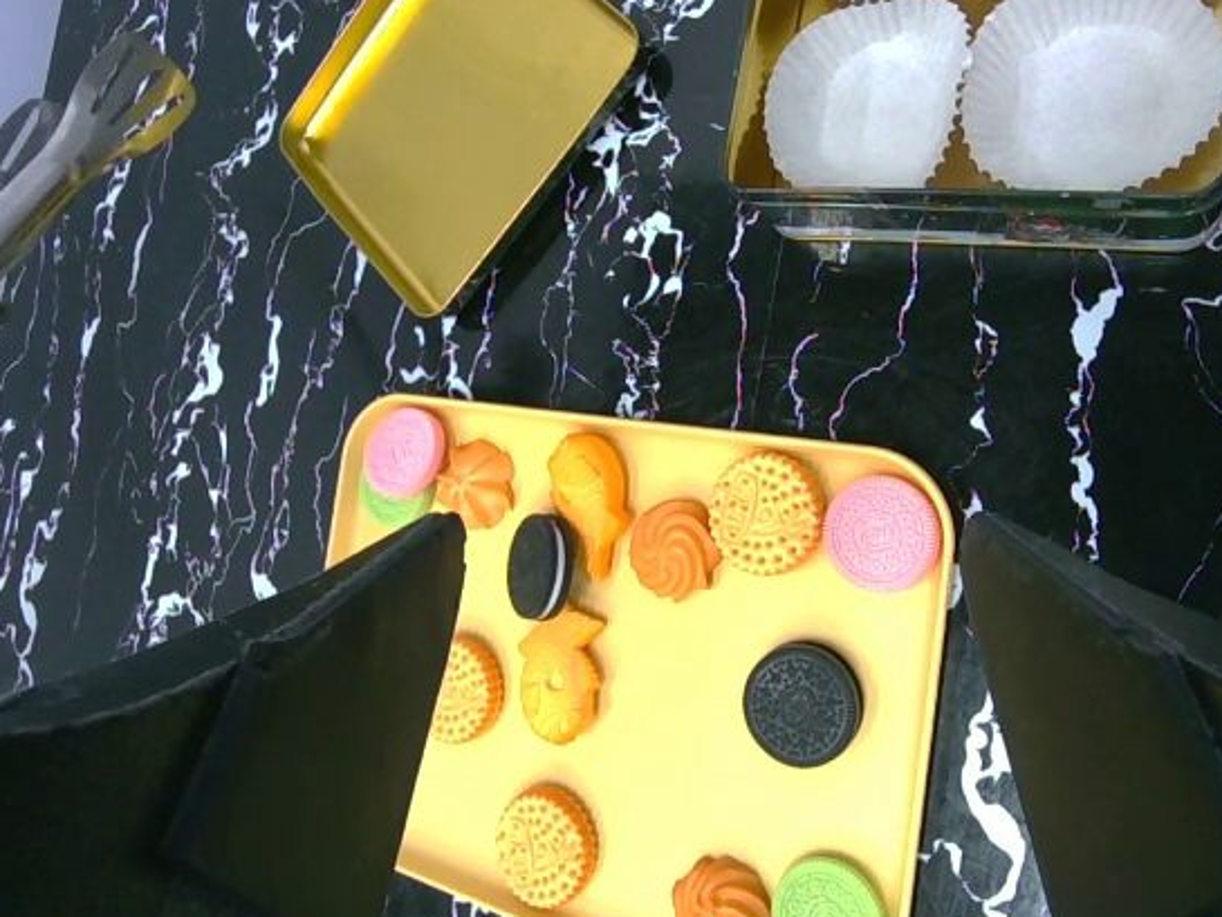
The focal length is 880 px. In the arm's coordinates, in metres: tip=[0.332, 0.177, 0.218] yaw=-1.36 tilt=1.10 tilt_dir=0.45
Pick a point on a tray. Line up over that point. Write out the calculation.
Tray: pixel (474, 72)
Where the gripper would land: (940, 553)
Offset right in the picture ≈ -0.225 m
Offset up in the picture ≈ 0.251 m
Picture right, in the arm's axes = (cos(yaw), sin(yaw)) = (cos(-1.36), sin(-1.36)) = (0.209, -0.978)
Picture up, in the arm's axes = (-sin(yaw), cos(yaw)) = (0.978, 0.209)
Move = offset right × picture right + offset up × picture up = -0.225 × (0.209, -0.978) + 0.251 × (0.978, 0.209) = (0.198, 0.273) m
Goal = tip + move = (0.332, 0.177) + (0.198, 0.273) = (0.530, 0.450) m
Distance to move = √(0.198² + 0.273²) = 0.337 m
Lined up already (within 0.02 m)? 0.337 ≥ 0.02, so no
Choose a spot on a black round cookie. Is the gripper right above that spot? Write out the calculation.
Black round cookie: pixel (803, 707)
Where the gripper would land: (940, 553)
Offset right in the picture ≈ -0.054 m
Offset up in the picture ≈ -0.056 m
Picture right, in the arm's axes = (cos(yaw), sin(yaw)) = (cos(-1.36), sin(-1.36)) = (0.209, -0.978)
Picture up, in the arm's axes = (-sin(yaw), cos(yaw)) = (0.978, 0.209)
Move = offset right × picture right + offset up × picture up = -0.054 × (0.209, -0.978) + (-0.056) × (0.978, 0.209) = (-0.066, 0.041) m
Goal = tip + move = (0.332, 0.177) + (-0.066, 0.041) = (0.266, 0.218) m
Distance to move = √((-0.066)² + 0.041²) = 0.078 m
Lined up (within 0.02 m)? 0.078 ≥ 0.02, so no
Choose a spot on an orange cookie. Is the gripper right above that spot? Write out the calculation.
Orange cookie: pixel (548, 848)
Where the gripper would land: (940, 553)
Offset right in the picture ≈ -0.172 m
Offset up in the picture ≈ -0.121 m
Picture right, in the arm's axes = (cos(yaw), sin(yaw)) = (cos(-1.36), sin(-1.36)) = (0.209, -0.978)
Picture up, in the arm's axes = (-sin(yaw), cos(yaw)) = (0.978, 0.209)
Move = offset right × picture right + offset up × picture up = -0.172 × (0.209, -0.978) + (-0.121) × (0.978, 0.209) = (-0.154, 0.143) m
Goal = tip + move = (0.332, 0.177) + (-0.154, 0.143) = (0.178, 0.320) m
Distance to move = √((-0.154)² + 0.143²) = 0.210 m
Lined up (within 0.02 m)? 0.210 ≥ 0.02, so no
